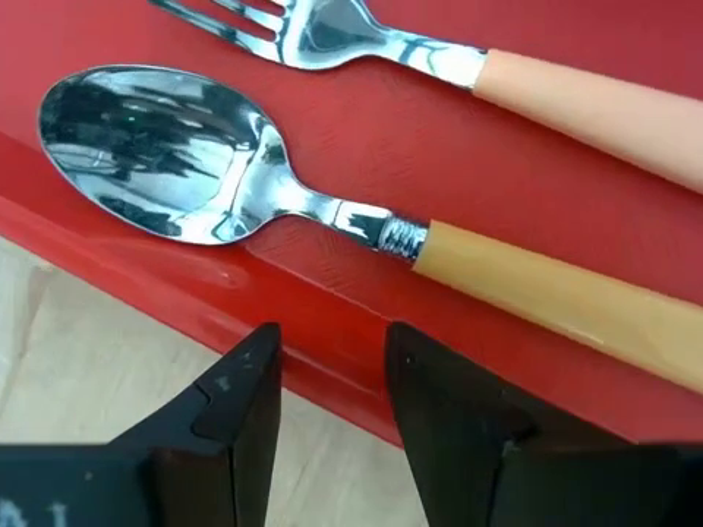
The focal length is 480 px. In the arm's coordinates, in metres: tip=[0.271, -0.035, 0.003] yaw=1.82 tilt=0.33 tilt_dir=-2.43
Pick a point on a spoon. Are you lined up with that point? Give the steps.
Spoon: at (158, 139)
Where the gripper would land: (337, 340)
Error right in the image ≈ -0.047 m
Error up in the image ≈ 0.052 m
Image right, in the arm's axes = (cos(yaw), sin(yaw)) = (cos(1.82), sin(1.82)) = (-0.247, 0.969)
Image up, in the arm's axes = (-sin(yaw), cos(yaw)) = (-0.969, -0.247)
Move = error right · image right + error up · image up = -0.047 · (-0.247, 0.969) + 0.052 · (-0.969, -0.247) = (-0.039, -0.058) m
Target = tip + move = (0.271, -0.035) + (-0.039, -0.058) = (0.232, -0.093) m
Distance to move = √((-0.039)² + (-0.058)²) = 0.070 m
Lined up (within 0.02 m)? 0.070 ≥ 0.02, so no
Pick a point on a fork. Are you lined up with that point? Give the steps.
Fork: at (686, 138)
Where the gripper would land: (337, 340)
Error right in the image ≈ 0.077 m
Error up in the image ≈ 0.047 m
Image right, in the arm's axes = (cos(yaw), sin(yaw)) = (cos(1.82), sin(1.82)) = (-0.247, 0.969)
Image up, in the arm's axes = (-sin(yaw), cos(yaw)) = (-0.969, -0.247)
Move = error right · image right + error up · image up = 0.077 · (-0.247, 0.969) + 0.047 · (-0.969, -0.247) = (-0.065, 0.063) m
Target = tip + move = (0.271, -0.035) + (-0.065, 0.063) = (0.206, 0.028) m
Distance to move = √((-0.065)² + 0.063²) = 0.091 m
Lined up (within 0.02 m)? 0.091 ≥ 0.02, so no
